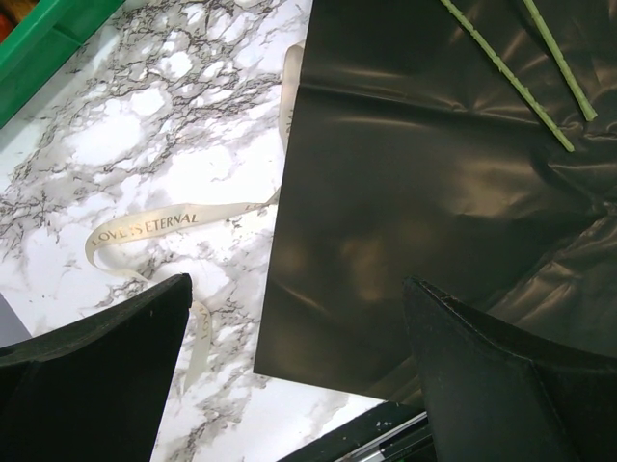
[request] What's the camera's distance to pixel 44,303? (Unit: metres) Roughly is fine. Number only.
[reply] 0.38
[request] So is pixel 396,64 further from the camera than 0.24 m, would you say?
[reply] Yep.
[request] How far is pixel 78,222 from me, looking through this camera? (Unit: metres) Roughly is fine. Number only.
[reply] 0.37
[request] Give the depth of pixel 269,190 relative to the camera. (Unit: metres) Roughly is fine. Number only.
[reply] 0.34
